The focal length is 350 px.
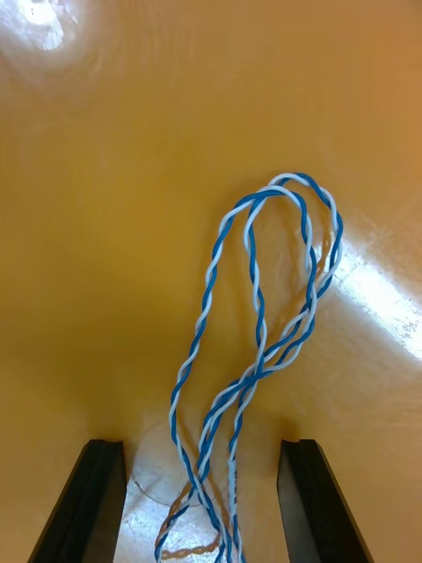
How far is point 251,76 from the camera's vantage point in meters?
0.081

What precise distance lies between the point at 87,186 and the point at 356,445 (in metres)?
0.108

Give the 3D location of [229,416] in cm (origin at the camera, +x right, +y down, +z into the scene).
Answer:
(0.7, 3.9, 10.1)

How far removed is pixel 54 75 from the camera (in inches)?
3.09

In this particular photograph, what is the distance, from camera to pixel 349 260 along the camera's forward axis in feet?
0.304

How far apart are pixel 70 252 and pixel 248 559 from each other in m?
0.115

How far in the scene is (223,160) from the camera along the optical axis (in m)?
0.085

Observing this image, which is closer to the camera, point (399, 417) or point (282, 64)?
point (282, 64)

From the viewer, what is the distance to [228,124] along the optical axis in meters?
0.083

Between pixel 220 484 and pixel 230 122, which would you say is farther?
pixel 220 484

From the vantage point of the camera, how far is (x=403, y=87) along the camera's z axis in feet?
0.274

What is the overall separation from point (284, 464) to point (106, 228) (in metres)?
0.081

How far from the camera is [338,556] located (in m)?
0.068

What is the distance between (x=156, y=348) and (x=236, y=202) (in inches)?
1.75

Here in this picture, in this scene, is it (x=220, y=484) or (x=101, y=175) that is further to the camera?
(x=220, y=484)

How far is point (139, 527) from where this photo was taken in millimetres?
109

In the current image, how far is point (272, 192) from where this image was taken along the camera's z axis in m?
0.082

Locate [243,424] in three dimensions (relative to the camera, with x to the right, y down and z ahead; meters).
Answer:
(0.012, 0.042, 0.102)

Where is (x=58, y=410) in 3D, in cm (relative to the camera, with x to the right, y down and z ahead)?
(-4.1, 3.7, 9.8)

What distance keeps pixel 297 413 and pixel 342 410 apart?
1.4cm

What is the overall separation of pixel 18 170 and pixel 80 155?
0.015 meters
